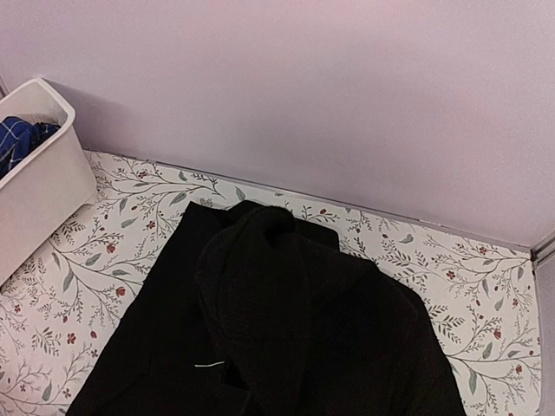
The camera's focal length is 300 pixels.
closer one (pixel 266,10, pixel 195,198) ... pixel 266,10
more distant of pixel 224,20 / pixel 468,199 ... pixel 468,199
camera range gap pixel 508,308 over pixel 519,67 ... 0.138 m
